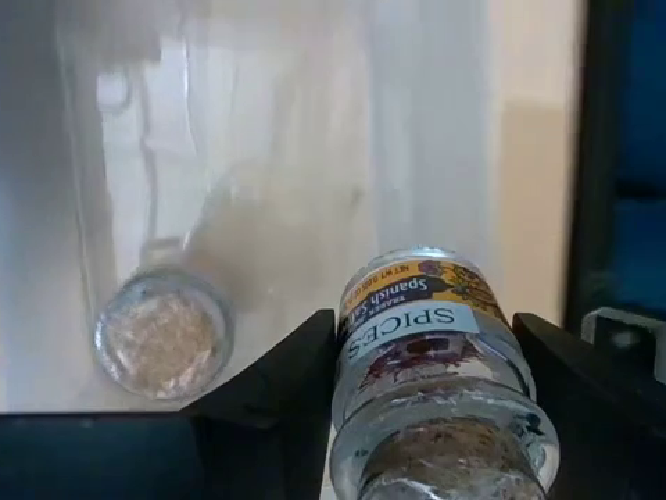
### What's the depth of the spot at (x=235, y=343) in this frame?
(1) 14.9 inches (2) 4.1 inches (3) 7.8 inches
(3)

### What's the depth of the spot at (x=637, y=393) in this frame?
(1) 2.4 inches (2) 5.2 inches
(1)

### What's the depth of the spot at (x=2, y=52) in this frame?
(1) 6.8 inches (2) 3.7 inches (3) 12.4 inches (4) 22.8 inches
(1)

